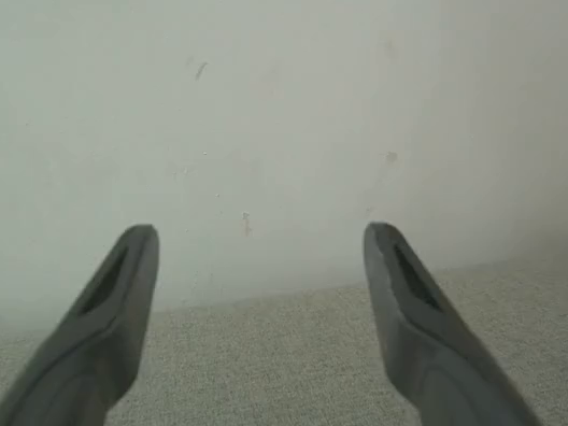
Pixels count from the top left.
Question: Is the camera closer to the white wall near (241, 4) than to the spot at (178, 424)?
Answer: no

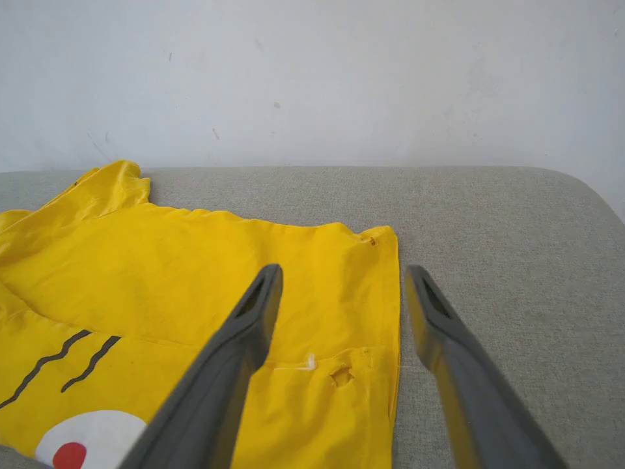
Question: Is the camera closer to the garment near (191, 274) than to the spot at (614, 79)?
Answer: yes

